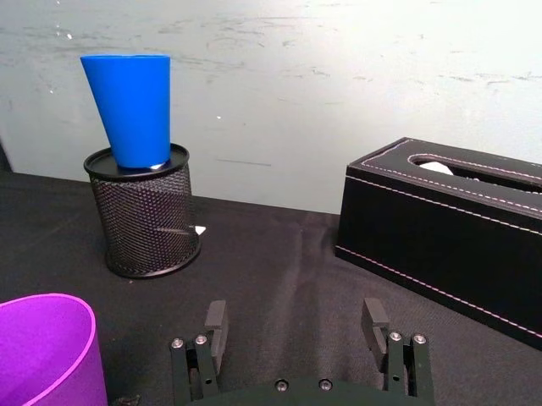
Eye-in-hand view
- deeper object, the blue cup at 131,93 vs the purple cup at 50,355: blue cup
